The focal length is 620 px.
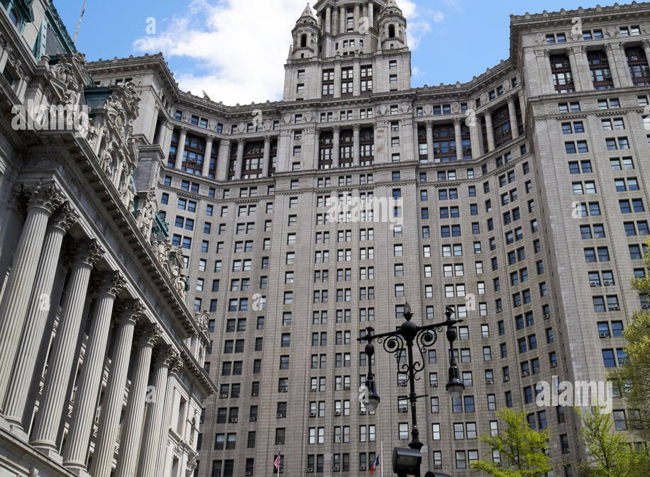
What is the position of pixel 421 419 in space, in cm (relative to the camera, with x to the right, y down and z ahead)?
(1240, 2336, 7872)

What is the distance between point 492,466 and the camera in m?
48.4

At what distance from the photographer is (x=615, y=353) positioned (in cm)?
6844

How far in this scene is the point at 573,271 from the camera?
245ft

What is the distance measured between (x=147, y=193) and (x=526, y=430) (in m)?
36.3

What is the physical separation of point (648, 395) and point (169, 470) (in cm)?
4339

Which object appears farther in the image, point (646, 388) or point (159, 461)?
point (159, 461)

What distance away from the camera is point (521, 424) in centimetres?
5014

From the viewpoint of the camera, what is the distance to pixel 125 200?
151 ft

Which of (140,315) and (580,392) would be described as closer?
(140,315)

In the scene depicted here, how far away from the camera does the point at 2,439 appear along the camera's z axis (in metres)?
28.9

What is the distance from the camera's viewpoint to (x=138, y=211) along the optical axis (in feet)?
162

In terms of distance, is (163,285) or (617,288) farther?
(617,288)

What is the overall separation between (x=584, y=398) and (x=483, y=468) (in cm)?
2556

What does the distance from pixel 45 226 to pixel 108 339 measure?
1483cm

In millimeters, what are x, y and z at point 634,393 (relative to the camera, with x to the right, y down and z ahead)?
(15684, 7853, 30399)

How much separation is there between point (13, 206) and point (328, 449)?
55179mm

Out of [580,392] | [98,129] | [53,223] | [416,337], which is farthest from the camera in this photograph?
[580,392]

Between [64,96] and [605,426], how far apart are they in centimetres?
4047

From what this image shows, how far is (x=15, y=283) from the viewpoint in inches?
1279

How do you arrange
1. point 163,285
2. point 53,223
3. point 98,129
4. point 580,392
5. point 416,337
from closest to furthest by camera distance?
point 416,337, point 53,223, point 98,129, point 163,285, point 580,392

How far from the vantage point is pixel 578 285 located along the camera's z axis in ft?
242

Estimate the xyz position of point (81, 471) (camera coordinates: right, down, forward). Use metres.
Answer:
(-13.94, 13.42, 36.43)
